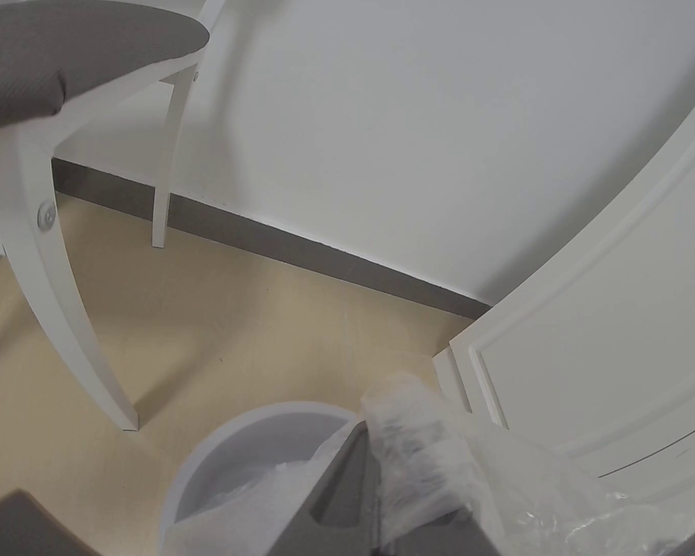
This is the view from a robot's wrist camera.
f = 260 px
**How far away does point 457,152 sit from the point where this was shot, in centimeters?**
49.9 centimeters

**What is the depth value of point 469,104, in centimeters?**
42.3 centimeters

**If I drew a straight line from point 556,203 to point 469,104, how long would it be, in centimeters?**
40.7 centimeters

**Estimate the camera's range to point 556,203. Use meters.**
0.586 meters

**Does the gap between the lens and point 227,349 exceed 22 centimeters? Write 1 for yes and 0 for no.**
1

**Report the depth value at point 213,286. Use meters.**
0.527 meters

